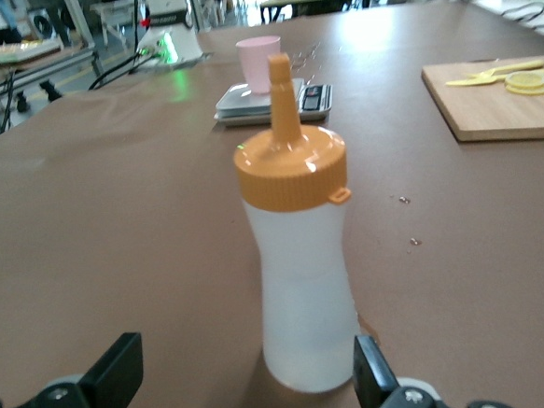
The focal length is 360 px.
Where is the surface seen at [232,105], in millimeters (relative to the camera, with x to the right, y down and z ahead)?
(-67, -170, 624)

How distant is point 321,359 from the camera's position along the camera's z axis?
0.665 feet

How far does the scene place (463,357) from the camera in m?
0.236

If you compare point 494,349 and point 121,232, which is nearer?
point 494,349

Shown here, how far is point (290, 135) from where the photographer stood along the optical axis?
0.153 m

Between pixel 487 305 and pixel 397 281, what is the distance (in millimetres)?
66

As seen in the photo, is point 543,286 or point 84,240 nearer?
point 543,286

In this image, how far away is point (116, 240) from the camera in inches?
15.75

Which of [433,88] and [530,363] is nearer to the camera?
[530,363]

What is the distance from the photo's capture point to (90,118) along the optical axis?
79.3 centimetres

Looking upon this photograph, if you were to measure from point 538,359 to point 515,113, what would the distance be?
387 mm

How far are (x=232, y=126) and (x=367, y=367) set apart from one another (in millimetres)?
557

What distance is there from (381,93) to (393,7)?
3.745 ft

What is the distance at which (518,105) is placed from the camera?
0.517 m

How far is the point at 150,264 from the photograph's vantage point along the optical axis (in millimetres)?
358

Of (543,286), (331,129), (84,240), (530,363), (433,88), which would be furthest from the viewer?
(433,88)

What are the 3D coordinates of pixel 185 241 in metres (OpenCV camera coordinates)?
(-0.092, 0.040, 0.382)

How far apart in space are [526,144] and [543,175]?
3.02 inches

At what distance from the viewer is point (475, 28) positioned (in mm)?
1036

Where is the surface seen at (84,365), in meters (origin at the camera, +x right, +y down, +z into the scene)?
(-0.142, 0.122, 0.270)

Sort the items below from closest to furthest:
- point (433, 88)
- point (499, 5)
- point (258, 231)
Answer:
point (258, 231)
point (433, 88)
point (499, 5)

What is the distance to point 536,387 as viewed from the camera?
214 mm

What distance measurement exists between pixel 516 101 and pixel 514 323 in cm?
40.9
